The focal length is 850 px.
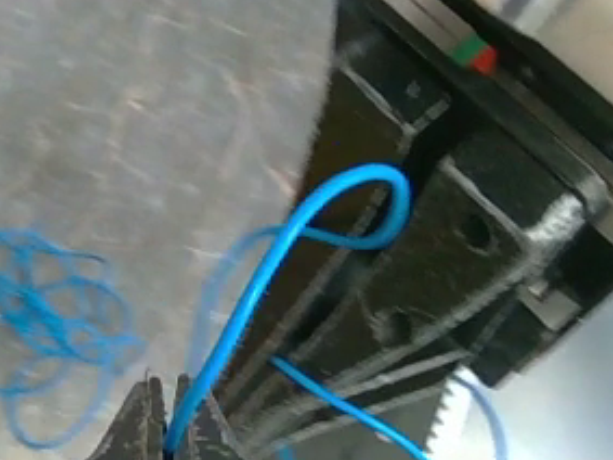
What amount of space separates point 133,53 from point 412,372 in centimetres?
35.6

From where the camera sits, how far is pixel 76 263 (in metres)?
0.437

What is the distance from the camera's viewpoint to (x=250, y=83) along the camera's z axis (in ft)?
1.798

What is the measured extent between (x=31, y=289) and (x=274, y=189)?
173mm

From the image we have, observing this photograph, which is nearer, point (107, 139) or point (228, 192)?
point (107, 139)

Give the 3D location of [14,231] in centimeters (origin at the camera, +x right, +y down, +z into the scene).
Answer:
(-15.0, 0.0, 42.2)

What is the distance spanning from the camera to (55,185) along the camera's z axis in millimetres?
444

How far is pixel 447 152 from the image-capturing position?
0.161m

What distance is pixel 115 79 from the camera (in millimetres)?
489

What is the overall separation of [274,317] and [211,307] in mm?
293

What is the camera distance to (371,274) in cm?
17.3

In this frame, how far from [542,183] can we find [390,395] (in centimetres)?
8.7

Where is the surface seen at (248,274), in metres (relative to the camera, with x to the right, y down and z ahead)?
(-0.035, 0.026, 0.500)

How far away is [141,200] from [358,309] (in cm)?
31.5

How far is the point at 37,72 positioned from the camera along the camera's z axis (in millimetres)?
461

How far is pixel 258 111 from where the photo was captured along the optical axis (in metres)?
0.544

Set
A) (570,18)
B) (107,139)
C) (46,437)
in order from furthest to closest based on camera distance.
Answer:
(107,139), (46,437), (570,18)

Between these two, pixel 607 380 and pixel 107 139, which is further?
pixel 607 380

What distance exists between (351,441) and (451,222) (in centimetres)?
37.0

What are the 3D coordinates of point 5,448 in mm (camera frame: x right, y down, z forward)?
(-143, 104, 384)

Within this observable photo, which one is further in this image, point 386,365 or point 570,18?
point 386,365

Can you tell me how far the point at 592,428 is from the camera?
0.625 meters

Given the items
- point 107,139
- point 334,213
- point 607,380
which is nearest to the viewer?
point 334,213
